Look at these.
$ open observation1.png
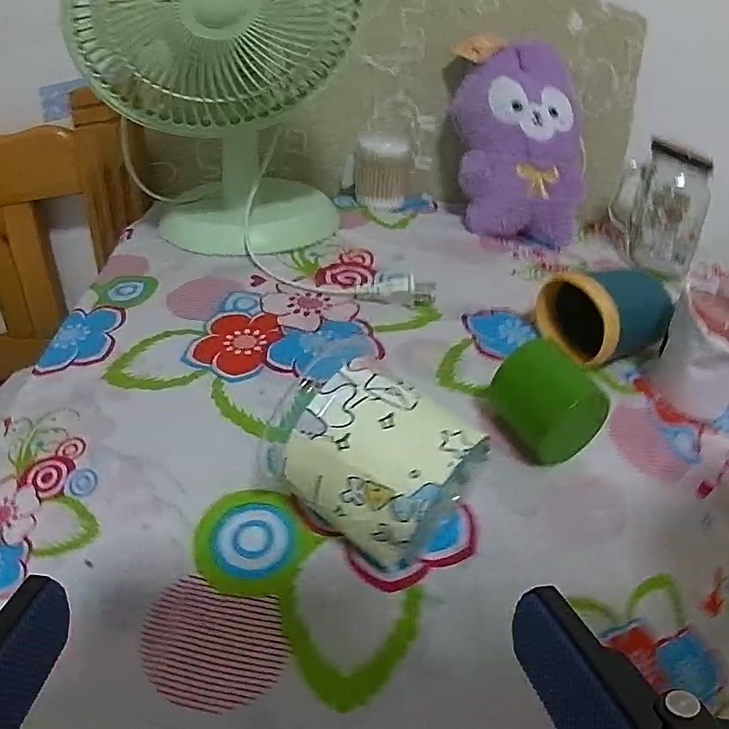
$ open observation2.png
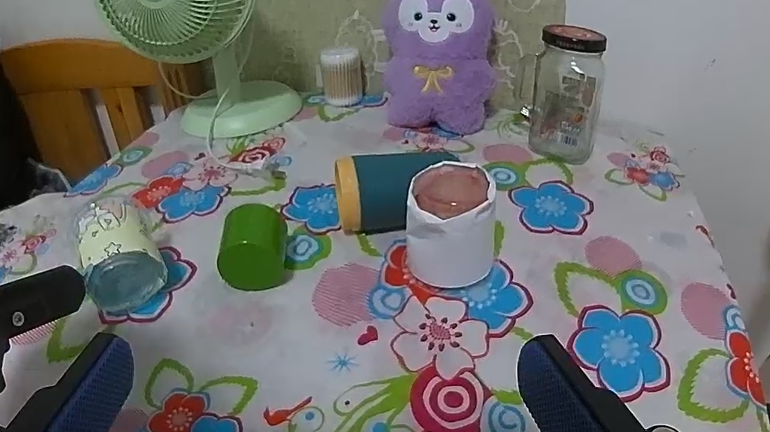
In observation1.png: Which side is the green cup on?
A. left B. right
B
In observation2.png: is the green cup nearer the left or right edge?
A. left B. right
A
